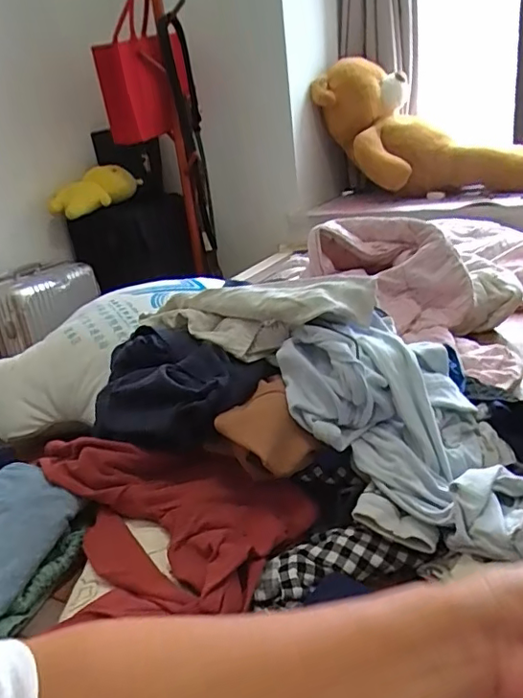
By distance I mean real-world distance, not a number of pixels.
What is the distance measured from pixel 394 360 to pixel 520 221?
115.9cm

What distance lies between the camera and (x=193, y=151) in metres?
1.607

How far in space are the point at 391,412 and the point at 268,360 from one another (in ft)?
0.581

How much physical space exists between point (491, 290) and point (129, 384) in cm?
73.6

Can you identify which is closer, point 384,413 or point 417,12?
point 384,413

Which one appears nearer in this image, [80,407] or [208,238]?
[80,407]

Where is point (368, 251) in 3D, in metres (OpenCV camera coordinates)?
(0.212, -0.193, 1.064)

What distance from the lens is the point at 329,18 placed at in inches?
66.79

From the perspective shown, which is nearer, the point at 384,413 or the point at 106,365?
the point at 384,413

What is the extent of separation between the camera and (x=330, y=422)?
61.4 cm

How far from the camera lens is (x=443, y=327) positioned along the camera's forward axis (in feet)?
3.095

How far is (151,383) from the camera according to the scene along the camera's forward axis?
658 millimetres

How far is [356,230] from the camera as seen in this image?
42.27 inches

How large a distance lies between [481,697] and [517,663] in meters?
0.024

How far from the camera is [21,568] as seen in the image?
55.5cm

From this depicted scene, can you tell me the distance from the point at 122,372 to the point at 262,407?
0.677 ft

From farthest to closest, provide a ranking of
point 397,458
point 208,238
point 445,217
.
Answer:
point 208,238 → point 445,217 → point 397,458

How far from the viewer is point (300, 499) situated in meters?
0.630

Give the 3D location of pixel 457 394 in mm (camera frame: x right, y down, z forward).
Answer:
(243, 56, 666)

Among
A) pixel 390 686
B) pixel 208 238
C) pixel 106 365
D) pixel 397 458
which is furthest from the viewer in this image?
pixel 208 238

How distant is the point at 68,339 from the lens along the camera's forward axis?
0.884 meters

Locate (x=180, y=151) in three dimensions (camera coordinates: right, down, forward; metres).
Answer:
(-0.245, -0.599, 1.627)

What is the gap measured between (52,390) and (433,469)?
0.573 metres
